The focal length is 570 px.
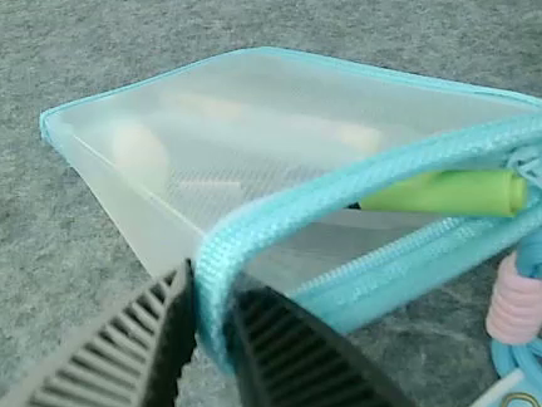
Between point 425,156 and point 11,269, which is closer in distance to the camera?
point 425,156

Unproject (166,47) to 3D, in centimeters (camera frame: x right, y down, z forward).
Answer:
(-6.1, -9.1, 32.6)

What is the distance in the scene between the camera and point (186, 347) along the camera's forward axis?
0.115 metres

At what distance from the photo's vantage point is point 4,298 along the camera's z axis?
22.7 cm

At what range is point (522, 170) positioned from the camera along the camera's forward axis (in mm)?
136

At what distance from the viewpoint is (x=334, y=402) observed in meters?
0.085

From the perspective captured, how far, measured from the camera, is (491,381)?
184 mm

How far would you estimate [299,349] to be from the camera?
98 mm

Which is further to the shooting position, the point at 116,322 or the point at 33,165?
the point at 33,165

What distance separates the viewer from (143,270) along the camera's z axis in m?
0.226

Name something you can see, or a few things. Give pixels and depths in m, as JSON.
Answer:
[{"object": "green marker", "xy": [443, 194], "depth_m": 0.138}]

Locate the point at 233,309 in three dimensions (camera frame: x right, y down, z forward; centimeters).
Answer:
(-0.7, 2.1, 11.3)

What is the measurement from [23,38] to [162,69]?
104 mm

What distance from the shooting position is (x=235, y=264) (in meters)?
0.113

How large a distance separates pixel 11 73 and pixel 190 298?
0.266 metres

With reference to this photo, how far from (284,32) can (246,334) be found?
0.250 metres

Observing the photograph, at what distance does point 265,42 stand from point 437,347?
0.197m

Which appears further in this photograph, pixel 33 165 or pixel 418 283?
pixel 33 165
